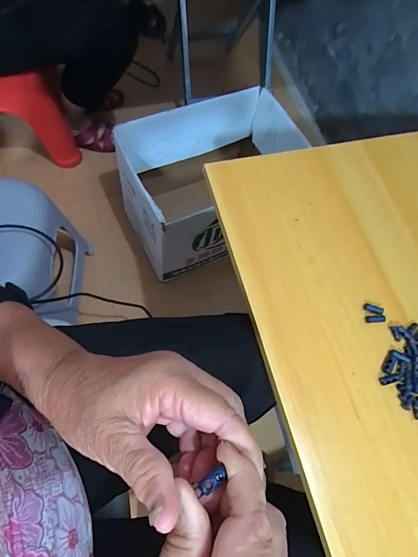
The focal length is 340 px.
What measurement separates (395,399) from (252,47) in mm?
1433

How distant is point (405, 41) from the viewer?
856 millimetres

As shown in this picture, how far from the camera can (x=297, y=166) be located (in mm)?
456

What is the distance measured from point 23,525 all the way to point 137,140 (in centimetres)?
75.5

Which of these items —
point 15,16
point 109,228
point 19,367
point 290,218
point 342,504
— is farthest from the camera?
point 109,228

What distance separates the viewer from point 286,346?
0.358 meters

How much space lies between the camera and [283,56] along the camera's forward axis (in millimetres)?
1358

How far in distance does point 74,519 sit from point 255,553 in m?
0.164

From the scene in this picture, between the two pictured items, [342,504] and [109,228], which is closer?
[342,504]

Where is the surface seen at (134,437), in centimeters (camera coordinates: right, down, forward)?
(-4.3, 9.1, 19.2)

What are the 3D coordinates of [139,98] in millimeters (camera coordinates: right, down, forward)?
(-236, -600, 1130)

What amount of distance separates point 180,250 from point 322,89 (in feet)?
2.755

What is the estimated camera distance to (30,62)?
0.721 metres

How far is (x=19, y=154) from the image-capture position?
980 millimetres

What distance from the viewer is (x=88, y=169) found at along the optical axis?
1021 mm

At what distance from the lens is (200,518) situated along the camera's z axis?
17.3 cm

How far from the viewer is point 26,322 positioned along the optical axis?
0.235m

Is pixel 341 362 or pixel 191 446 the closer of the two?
pixel 191 446

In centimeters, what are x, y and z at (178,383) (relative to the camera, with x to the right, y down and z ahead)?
(-1.9, 6.2, 20.2)

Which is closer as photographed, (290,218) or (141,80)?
(290,218)

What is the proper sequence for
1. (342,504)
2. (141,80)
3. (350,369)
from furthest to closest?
(141,80), (350,369), (342,504)

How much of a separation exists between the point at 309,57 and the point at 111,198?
821mm

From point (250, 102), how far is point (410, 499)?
2.773 ft
